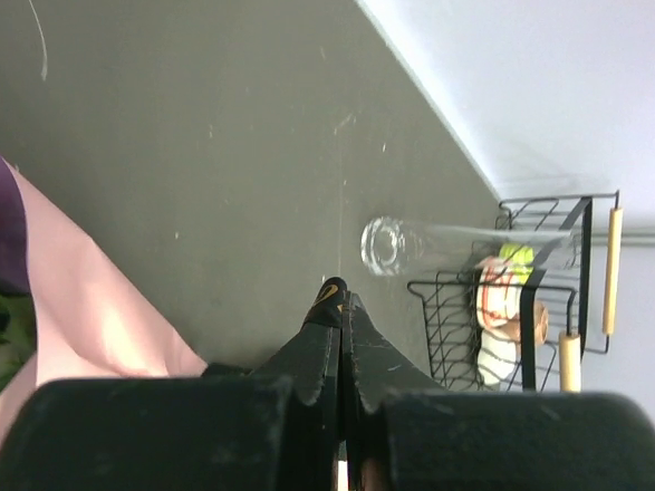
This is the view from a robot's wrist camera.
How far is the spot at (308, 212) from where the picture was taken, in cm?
43.0 cm or so.
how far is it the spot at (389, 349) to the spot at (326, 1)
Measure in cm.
Straight line: 44.6 cm.
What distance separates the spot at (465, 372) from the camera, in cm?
71.0 cm or so.
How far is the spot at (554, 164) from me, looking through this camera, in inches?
The spot at (554, 164) sits about 28.8 in away.
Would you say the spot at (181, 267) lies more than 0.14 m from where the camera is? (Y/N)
Y
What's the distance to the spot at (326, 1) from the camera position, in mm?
The spot at (326, 1) sits about 446 mm away.
